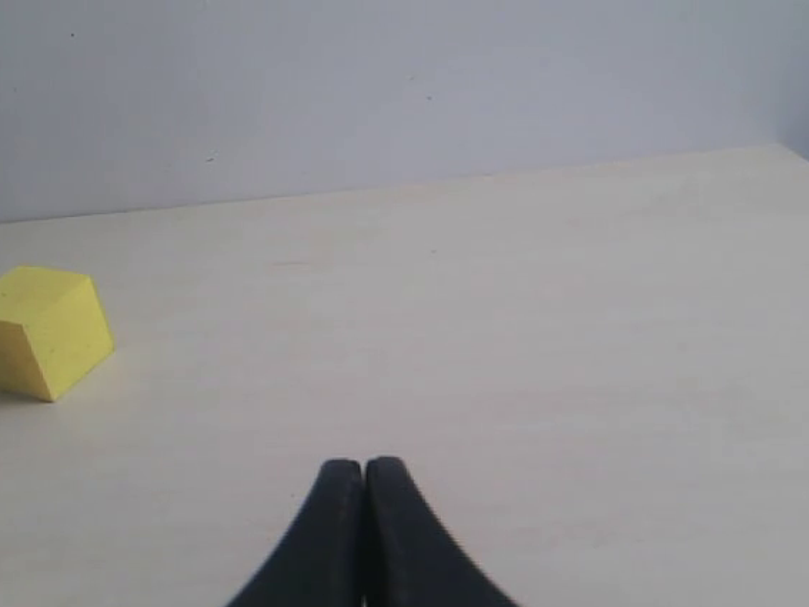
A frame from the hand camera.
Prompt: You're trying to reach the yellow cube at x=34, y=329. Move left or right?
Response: Left

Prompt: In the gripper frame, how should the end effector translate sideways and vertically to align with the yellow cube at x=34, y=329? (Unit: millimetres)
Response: Left: 189 mm, down: 82 mm

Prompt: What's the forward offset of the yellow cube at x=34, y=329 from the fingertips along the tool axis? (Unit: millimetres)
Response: 294 mm

